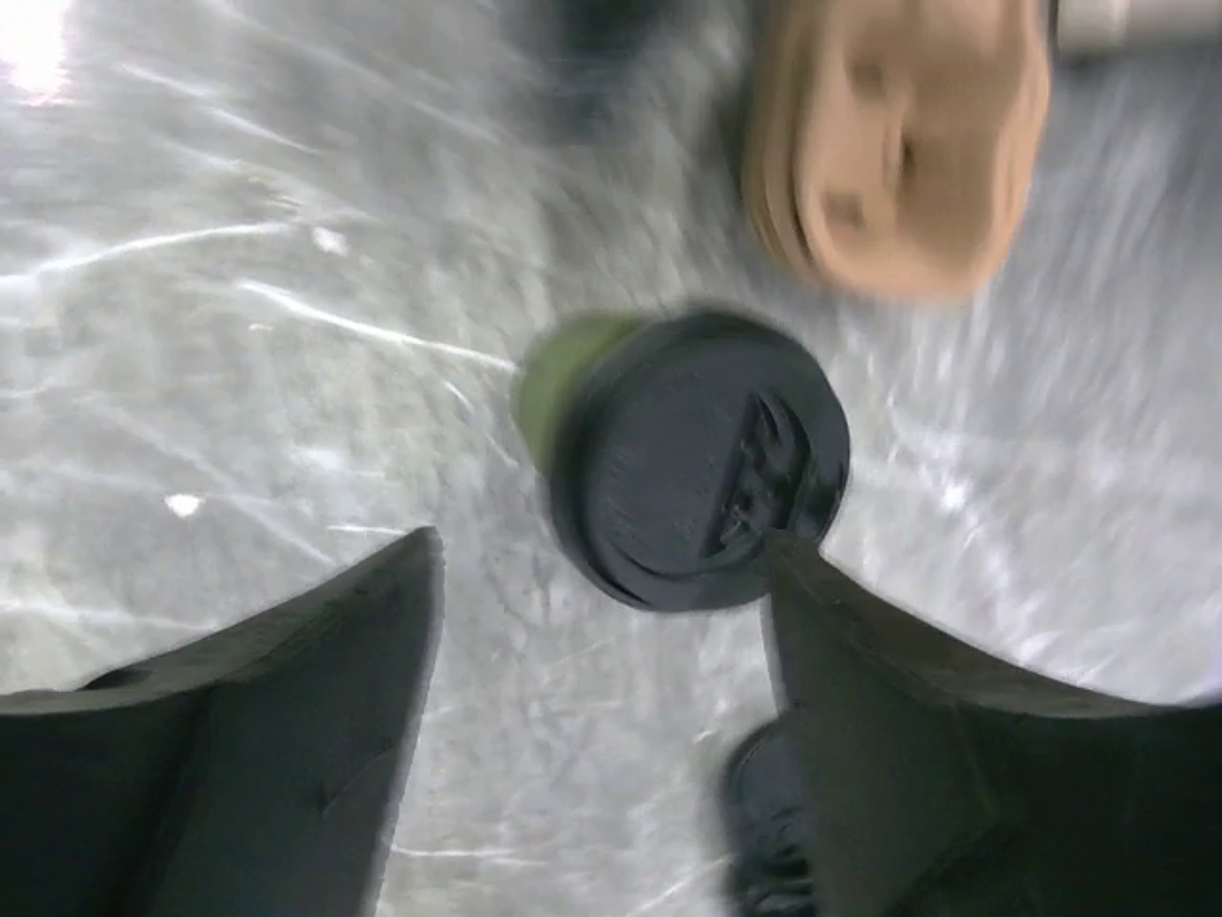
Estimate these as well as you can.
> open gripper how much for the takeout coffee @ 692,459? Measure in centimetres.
8.9 cm.
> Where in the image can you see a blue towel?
There isn't a blue towel in this view.
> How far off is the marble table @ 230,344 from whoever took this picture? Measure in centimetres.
25.6 cm.
